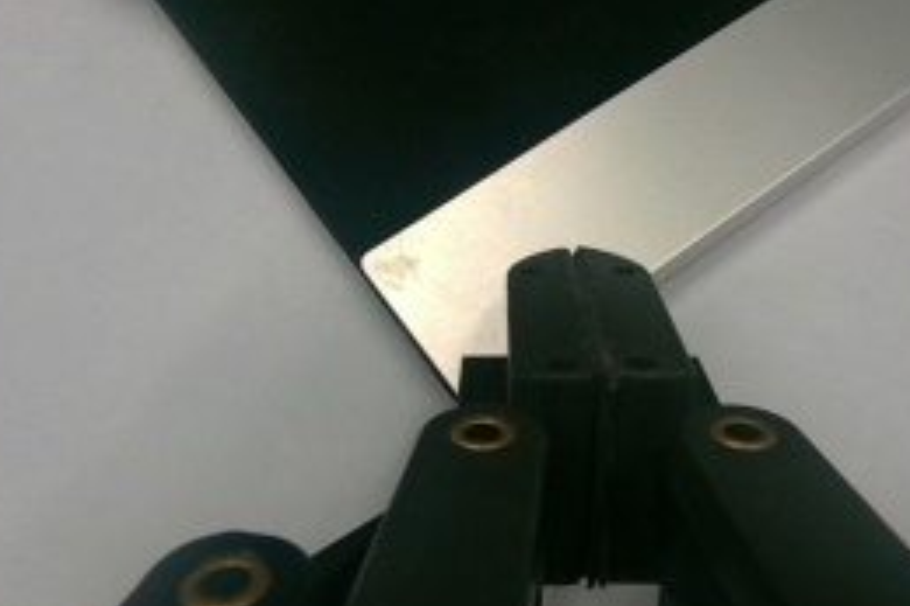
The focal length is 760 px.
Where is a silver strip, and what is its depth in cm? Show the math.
Location: (757, 124)
Endpoints: (714, 33), (803, 176)
Size in pixels = sqrt((803 - 714)^2 + (176 - 33)^2) = 168 px
Actual size: about 2.9 cm
Distance = focal length * actual size / size in pixels = 760 * 2.9 / 168 = 13.1 cm
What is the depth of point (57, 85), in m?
0.139
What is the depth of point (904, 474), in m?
0.101
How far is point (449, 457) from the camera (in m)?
0.071
